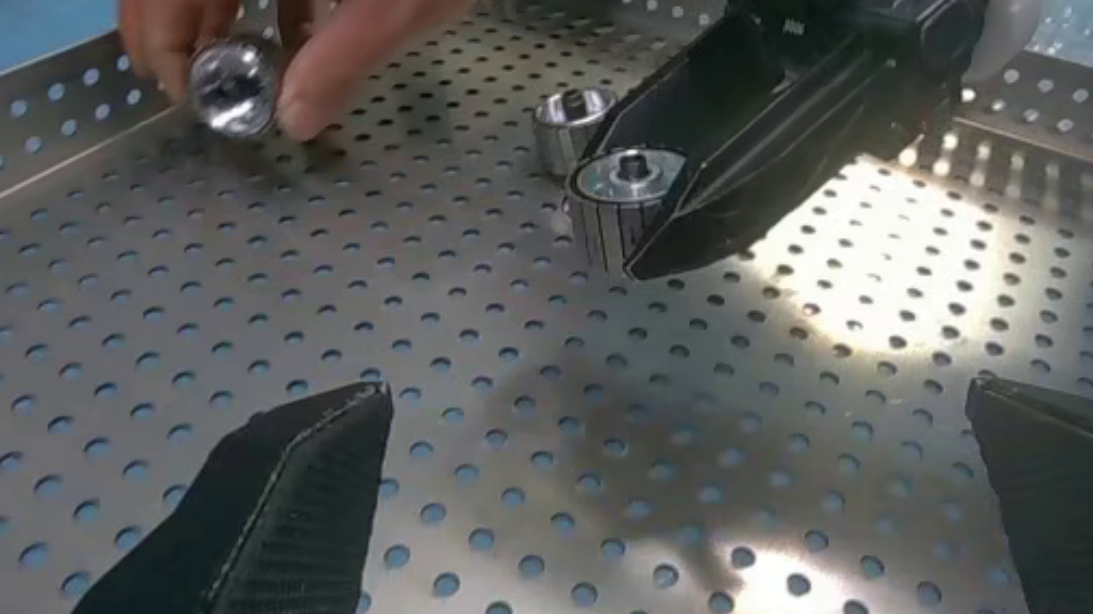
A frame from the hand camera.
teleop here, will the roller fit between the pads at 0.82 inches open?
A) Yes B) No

B)

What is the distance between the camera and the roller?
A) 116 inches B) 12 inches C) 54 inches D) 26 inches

B)

